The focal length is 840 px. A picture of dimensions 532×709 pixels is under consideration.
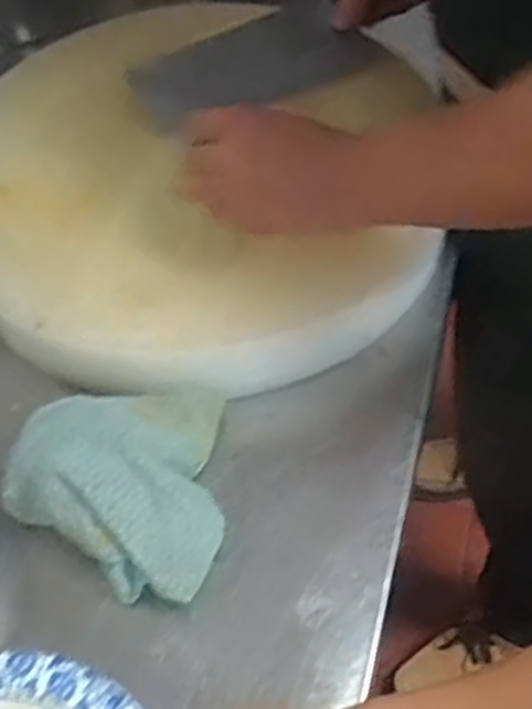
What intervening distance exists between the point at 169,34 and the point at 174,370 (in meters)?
0.382

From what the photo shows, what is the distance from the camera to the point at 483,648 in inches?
45.42

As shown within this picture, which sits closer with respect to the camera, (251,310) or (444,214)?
(444,214)

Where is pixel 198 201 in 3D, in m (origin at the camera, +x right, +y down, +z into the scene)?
(-0.048, -0.108, 0.601)

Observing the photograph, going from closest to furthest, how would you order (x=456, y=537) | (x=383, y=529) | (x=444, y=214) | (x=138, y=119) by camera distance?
(x=444, y=214), (x=383, y=529), (x=138, y=119), (x=456, y=537)

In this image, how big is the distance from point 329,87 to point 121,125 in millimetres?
194

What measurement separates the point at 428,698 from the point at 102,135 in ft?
1.624

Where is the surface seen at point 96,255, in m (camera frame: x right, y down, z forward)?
(-0.121, -0.071, 0.614)

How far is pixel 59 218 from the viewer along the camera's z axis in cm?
63.9

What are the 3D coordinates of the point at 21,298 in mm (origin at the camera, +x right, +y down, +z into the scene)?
(-169, -39, 598)

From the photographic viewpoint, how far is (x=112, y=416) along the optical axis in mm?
535

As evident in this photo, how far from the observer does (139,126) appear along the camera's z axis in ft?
2.274

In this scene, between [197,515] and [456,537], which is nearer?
[197,515]

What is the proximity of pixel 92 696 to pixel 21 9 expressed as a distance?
2.320 feet

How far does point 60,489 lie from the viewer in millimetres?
514

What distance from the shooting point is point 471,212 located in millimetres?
466

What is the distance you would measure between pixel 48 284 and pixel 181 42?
0.322 meters

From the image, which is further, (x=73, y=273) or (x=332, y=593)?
(x=73, y=273)

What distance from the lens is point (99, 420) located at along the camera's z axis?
1.737 ft

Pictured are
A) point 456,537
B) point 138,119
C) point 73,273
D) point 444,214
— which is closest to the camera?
point 444,214

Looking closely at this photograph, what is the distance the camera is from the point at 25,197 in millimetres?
660

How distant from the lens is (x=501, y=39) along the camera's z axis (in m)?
0.666

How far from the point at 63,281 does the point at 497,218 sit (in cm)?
30.7
